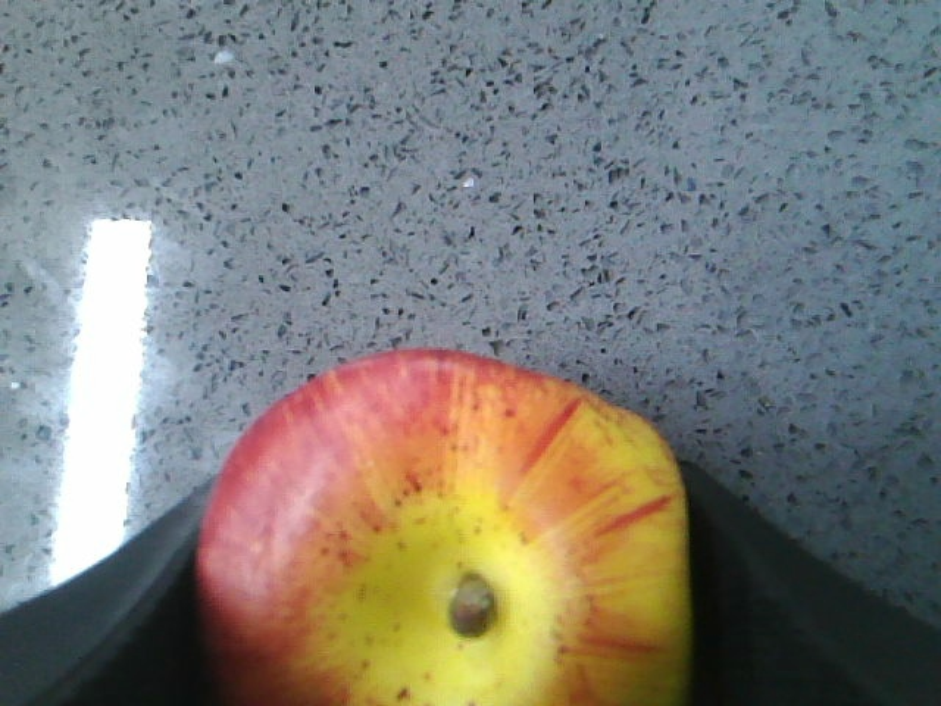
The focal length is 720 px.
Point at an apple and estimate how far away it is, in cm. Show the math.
Pixel: (443, 528)
Edges: (202, 528), (685, 528)
Span in the image = 685 - 202 = 483 px
Real span ≈ 5.8 cm
Distance = focal length · real span / span in the image = 720 · 5.8 / 483 = 8.6 cm
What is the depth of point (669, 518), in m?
0.09
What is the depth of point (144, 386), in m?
0.16
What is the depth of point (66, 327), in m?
0.16
